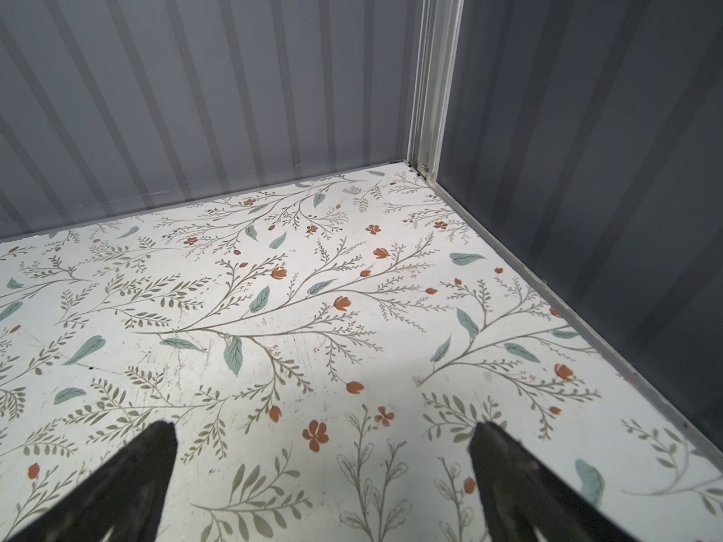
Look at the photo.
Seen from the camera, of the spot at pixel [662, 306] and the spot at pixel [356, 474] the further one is the spot at pixel [662, 306].
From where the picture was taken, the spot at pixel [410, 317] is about 26.4 cm away.
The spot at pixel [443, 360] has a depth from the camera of 23.7 cm.
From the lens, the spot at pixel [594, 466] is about 19.4 cm away.
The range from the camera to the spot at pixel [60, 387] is 20.9 cm.
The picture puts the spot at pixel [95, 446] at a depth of 18.3 cm.
